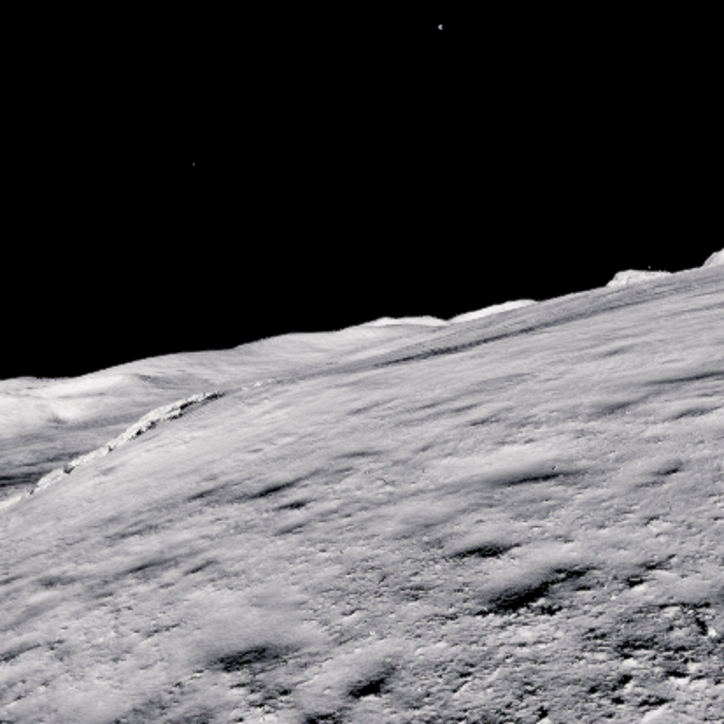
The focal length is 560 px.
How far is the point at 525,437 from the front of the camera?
348 inches

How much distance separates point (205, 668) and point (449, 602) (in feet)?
7.24

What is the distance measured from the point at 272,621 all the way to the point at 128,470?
12621mm

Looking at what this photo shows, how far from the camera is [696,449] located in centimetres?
664

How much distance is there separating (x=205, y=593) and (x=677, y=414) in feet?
21.7

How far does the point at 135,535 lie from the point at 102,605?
2.90 meters

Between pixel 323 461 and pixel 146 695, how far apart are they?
20.1 feet

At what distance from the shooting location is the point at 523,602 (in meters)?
4.47

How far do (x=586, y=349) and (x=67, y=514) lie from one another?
13455 millimetres

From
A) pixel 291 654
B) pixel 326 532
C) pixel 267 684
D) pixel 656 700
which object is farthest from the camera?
pixel 326 532

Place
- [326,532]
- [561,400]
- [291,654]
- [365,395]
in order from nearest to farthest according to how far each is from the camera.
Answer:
[291,654] → [326,532] → [561,400] → [365,395]

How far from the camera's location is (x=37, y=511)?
1592cm

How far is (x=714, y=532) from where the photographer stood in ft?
15.6

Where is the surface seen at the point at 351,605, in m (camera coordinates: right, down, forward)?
(-0.11, 2.26, 5.18)

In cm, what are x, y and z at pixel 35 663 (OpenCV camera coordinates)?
(-369, 342, 612)

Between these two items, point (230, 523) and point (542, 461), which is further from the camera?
point (230, 523)

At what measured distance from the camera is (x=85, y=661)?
5756 millimetres

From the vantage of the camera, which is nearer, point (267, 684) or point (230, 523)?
point (267, 684)

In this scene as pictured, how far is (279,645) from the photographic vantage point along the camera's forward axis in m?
4.82

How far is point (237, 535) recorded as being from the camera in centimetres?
833

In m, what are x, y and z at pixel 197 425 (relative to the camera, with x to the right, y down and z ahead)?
(-5.55, 2.16, 18.42)

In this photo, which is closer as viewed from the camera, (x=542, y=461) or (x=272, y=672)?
(x=272, y=672)

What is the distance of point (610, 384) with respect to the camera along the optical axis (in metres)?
10.3
